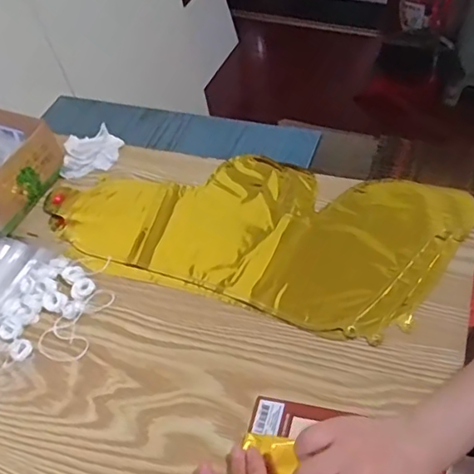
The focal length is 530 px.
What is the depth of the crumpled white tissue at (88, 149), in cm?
65.4
